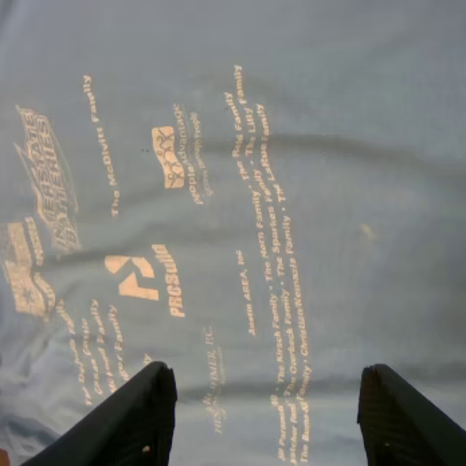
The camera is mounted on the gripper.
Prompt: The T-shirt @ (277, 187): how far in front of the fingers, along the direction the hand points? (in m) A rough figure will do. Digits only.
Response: 0.15

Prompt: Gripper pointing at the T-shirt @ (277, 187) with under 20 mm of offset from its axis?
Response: yes

